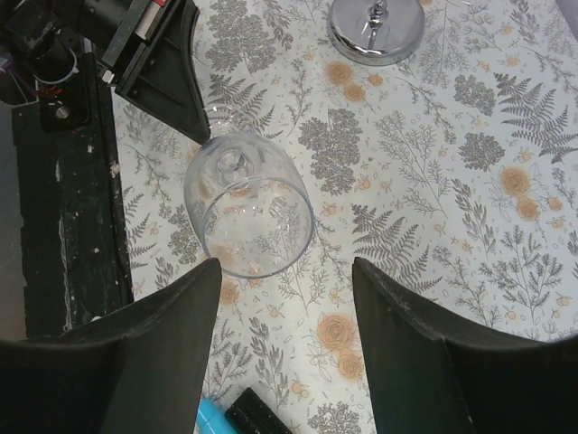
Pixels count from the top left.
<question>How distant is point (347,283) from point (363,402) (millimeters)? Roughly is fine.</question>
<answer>137</answer>
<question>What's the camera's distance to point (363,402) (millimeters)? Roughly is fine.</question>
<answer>405</answer>
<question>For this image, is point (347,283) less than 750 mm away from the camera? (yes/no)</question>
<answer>yes</answer>
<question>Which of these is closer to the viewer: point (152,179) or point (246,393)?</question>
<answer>point (246,393)</answer>
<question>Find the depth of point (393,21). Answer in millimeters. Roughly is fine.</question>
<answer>521</answer>
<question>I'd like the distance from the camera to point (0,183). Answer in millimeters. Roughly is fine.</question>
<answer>486</answer>
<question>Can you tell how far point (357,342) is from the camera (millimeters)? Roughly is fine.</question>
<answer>423</answer>
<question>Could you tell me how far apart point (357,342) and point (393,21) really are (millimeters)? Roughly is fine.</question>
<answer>457</answer>
